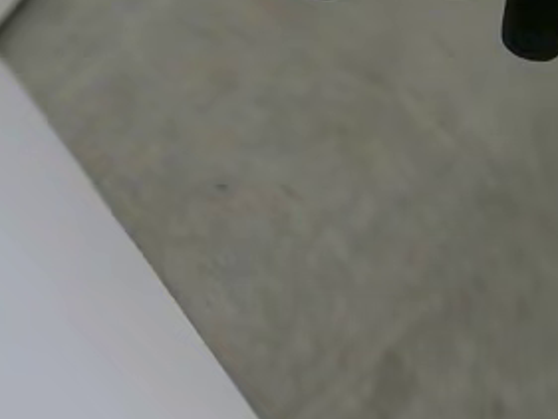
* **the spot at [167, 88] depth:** 77.7 centimeters.
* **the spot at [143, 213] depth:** 75.0 centimeters.
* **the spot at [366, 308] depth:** 62.2 centimeters.
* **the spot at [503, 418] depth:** 55.0 centimeters.
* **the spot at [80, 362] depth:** 47.3 centimeters.
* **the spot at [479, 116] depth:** 62.3 centimeters.
